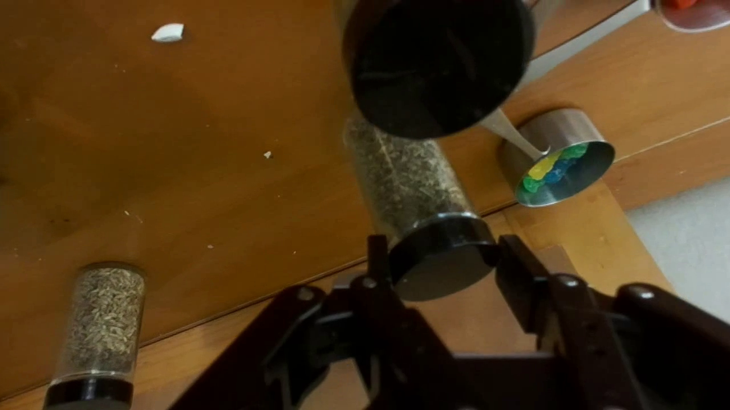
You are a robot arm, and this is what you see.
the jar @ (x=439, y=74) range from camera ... 10 cm
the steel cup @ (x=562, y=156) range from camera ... 25 cm
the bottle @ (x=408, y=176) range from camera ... 17 cm
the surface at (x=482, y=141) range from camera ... 26 cm
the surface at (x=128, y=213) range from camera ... 25 cm
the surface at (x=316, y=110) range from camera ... 21 cm
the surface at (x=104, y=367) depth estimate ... 26 cm
